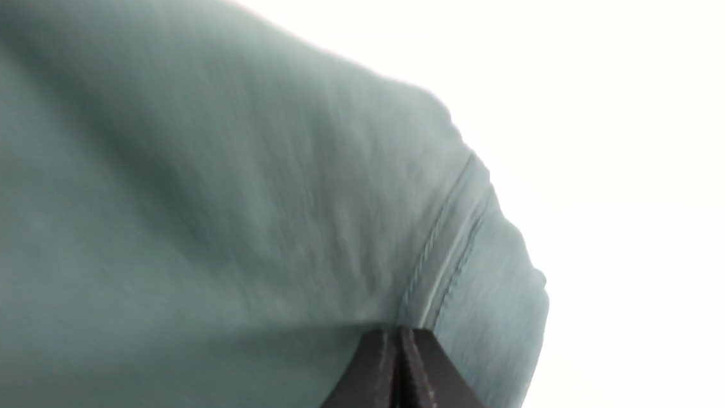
[request] Pixel (332, 243) and pixel (146, 20): distance?
[A] 63 millimetres
[B] 94 millimetres
[C] 29 millimetres
[D] 43 millimetres
[reply] [A] 63 millimetres
[request] Please report the distance between the lens and pixel (35, 160).
[A] 456 millimetres
[B] 126 millimetres
[C] 240 millimetres
[D] 66 millimetres
[reply] [B] 126 millimetres
[request] How far is pixel (332, 243) from me, looking through this camera?
[A] 93 millimetres
[B] 64 millimetres
[C] 195 millimetres
[D] 134 millimetres
[reply] [D] 134 millimetres
